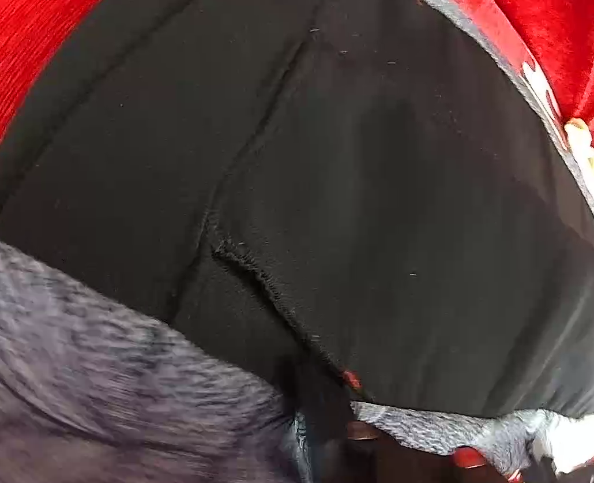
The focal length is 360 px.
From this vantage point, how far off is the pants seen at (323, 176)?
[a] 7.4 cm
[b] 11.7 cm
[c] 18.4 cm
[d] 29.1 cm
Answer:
b
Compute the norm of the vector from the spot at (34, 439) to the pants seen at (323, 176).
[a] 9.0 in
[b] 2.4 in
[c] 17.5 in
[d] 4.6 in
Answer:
d
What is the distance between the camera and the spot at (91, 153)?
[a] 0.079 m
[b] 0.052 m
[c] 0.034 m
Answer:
a
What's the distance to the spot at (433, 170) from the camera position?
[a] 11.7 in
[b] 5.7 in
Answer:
b
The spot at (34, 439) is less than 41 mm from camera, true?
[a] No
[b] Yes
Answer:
a
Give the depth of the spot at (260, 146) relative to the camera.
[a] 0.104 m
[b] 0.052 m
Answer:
a
